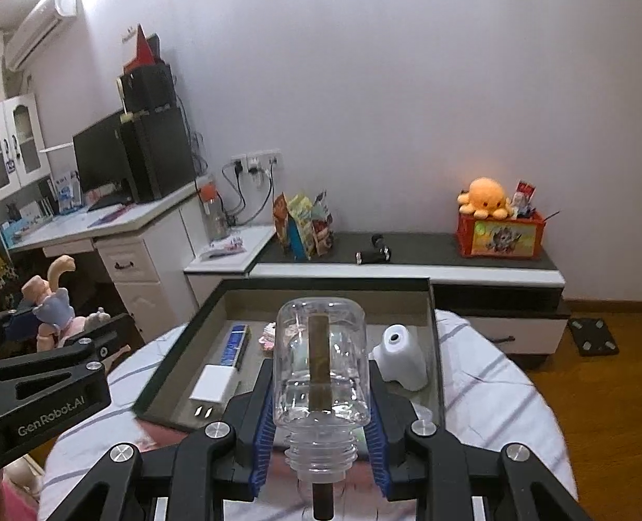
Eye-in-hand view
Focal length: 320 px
Of the two, the point at (471,39) and the point at (392,492), which one is farther back?
=> the point at (471,39)
What is the true 3D distance from the point at (392,492) to the point at (471,39)?
=> approx. 1.354 m
Camera-to-point at (126,248) range?
=> approx. 1.065 m
How far is the point at (397,104) away from the point at (126,248)?
=> approx. 1.167 m
Could you work out the distance between the point at (455,258) and the point at (186,314)?
=> approx. 1.105 m
How far away does the point at (186,314) sit from the point where this was shot?
=> approx. 1.273 m
Tell me the distance from the viewpoint to the point at (397,104).
=> approx. 1.117 m
